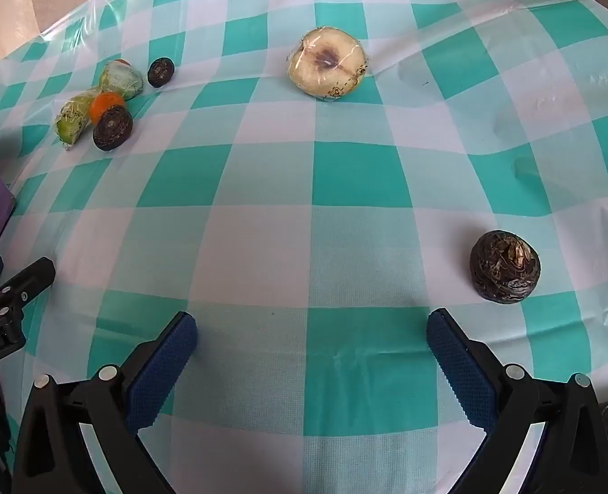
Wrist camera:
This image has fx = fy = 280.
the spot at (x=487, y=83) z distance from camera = 14.9 centimeters
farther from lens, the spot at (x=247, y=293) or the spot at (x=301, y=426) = The spot at (x=247, y=293)
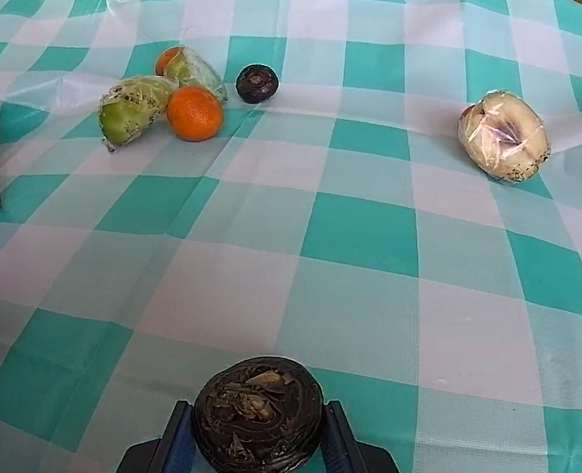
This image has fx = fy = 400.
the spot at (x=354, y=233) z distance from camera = 20.0 centimeters
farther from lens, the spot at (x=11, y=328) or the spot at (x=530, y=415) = The spot at (x=11, y=328)
